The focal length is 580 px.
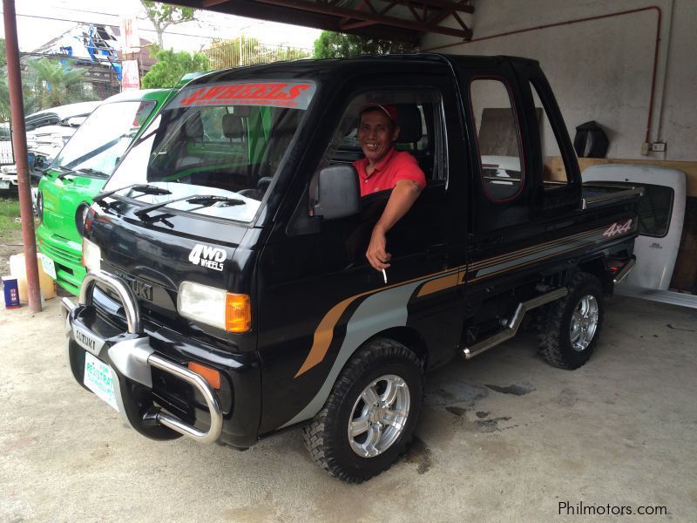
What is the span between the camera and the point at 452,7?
10531 mm

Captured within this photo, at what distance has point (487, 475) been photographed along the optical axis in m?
3.18

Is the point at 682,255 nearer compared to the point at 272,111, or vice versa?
the point at 272,111

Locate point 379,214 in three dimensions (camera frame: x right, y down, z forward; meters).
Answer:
(0.15, -0.23, 2.81)

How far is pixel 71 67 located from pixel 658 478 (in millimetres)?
25229

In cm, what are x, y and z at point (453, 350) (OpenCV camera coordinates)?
(62, 53, 341)

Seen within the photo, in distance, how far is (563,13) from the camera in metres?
9.49

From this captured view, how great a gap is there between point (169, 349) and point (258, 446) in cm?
112

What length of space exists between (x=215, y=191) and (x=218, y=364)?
88 cm

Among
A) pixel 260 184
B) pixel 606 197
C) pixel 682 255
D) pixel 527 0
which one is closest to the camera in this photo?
pixel 260 184

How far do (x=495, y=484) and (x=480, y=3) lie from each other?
32.9 ft

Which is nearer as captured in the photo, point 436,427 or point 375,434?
point 375,434

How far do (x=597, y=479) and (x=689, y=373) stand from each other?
1.96 m

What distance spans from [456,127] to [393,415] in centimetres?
160

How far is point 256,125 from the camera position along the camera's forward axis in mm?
3021

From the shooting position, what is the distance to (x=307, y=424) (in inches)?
109

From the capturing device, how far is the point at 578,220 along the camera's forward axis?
4160 mm

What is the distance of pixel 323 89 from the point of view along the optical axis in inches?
104

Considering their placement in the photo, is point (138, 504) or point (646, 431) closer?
point (138, 504)

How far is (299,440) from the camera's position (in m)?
3.46

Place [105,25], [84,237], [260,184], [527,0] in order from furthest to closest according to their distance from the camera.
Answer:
[105,25] → [527,0] → [84,237] → [260,184]

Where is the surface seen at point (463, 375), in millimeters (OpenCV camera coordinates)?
(881, 875, 4426)

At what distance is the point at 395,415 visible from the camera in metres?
3.14
